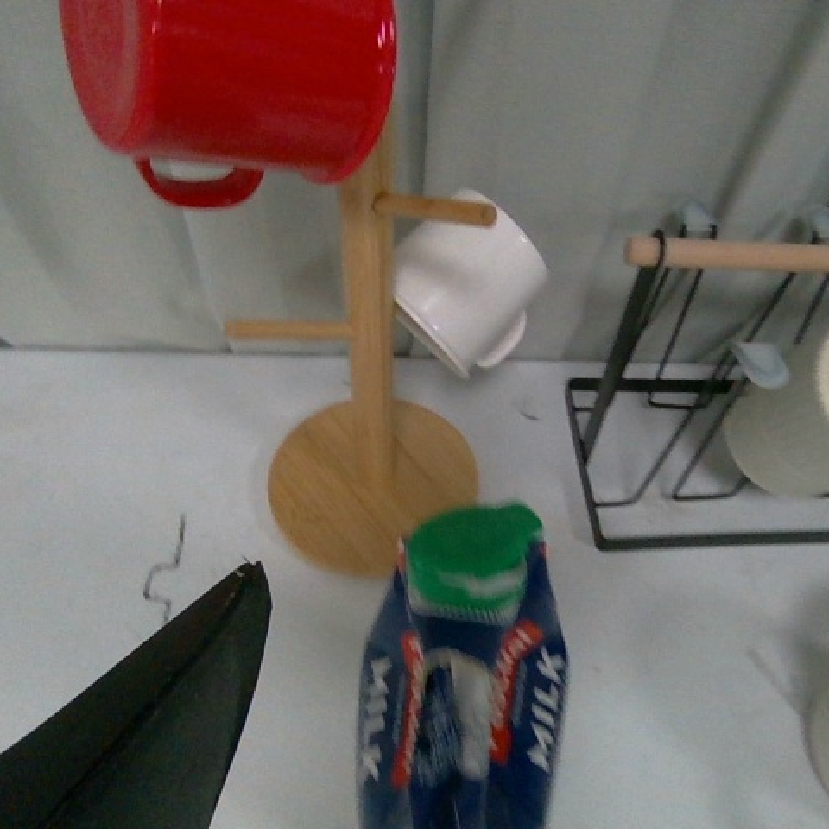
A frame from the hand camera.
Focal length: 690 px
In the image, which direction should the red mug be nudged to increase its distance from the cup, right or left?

Left.

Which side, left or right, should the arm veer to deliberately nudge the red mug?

Left.

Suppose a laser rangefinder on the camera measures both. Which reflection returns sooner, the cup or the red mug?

The red mug.

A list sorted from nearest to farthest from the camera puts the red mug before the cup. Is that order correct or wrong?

Correct.

